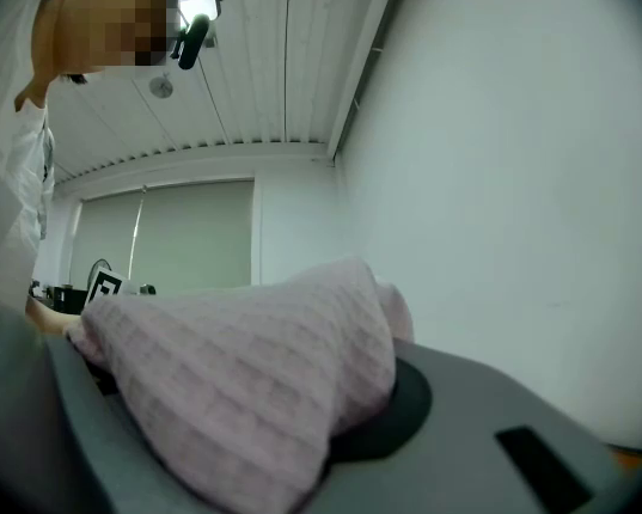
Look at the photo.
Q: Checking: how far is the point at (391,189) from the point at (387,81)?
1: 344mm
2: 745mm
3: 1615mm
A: 2
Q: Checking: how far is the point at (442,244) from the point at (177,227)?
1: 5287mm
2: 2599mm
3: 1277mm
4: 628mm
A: 2
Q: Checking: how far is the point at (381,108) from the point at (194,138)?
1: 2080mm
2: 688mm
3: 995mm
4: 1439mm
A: 1
